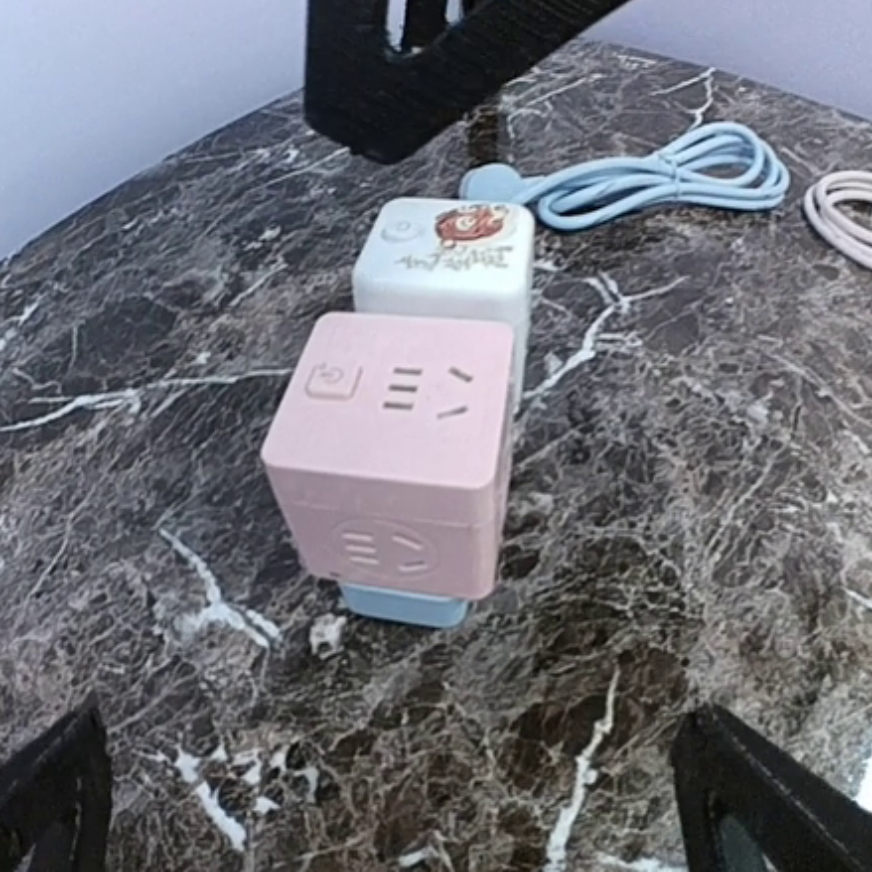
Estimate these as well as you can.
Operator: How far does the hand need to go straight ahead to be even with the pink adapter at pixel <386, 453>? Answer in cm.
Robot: 8.2 centimetres forward.
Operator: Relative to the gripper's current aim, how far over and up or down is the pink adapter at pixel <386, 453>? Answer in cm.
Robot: 0.3 centimetres left and 0.8 centimetres up in the gripper's own frame.
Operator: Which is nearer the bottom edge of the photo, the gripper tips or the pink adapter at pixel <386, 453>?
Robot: The gripper tips are closer to the bottom edge than the pink adapter at pixel <386, 453>.
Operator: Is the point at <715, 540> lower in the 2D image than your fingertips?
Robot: No.
